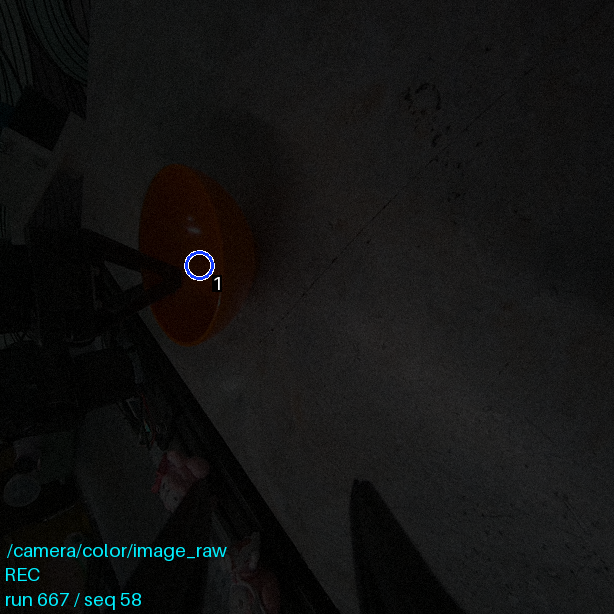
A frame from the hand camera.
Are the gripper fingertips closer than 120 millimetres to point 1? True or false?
false

